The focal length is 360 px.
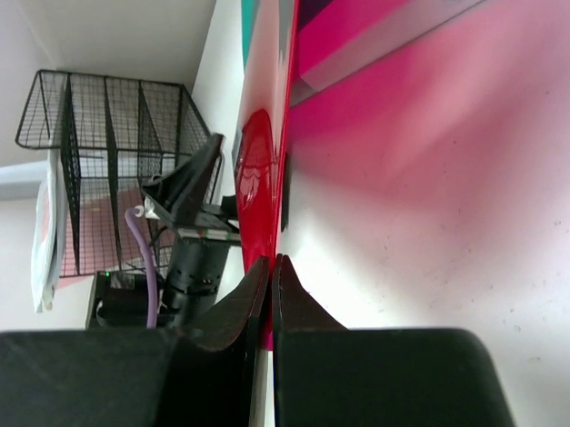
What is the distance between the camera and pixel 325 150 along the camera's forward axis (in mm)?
303

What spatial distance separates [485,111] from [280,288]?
5.67 inches

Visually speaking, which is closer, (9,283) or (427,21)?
(427,21)

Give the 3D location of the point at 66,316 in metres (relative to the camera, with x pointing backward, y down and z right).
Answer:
(-0.831, 0.240, -0.508)

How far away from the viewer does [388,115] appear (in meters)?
0.23

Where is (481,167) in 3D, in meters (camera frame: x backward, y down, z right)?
(-0.180, -0.023, 0.100)

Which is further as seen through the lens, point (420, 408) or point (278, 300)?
point (278, 300)

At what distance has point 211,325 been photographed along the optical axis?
0.253ft

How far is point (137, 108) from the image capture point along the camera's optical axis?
0.72 metres

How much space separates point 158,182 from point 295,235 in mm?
142

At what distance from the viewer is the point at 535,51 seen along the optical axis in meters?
0.15

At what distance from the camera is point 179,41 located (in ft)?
2.08

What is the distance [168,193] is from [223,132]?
21.7cm

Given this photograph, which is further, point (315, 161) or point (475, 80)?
point (315, 161)

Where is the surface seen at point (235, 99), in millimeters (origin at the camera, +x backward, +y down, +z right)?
(-479, -152, -67)

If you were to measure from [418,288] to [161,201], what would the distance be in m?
0.23

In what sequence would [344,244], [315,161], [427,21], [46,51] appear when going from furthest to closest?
[46,51] > [315,161] > [344,244] > [427,21]

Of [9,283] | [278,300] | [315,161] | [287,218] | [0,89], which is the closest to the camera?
[278,300]

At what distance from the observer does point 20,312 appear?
2.641 ft

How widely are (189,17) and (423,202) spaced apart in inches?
21.78

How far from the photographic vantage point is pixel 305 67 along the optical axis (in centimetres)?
27.3

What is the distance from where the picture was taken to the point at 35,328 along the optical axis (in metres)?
0.80

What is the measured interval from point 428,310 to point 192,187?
205mm
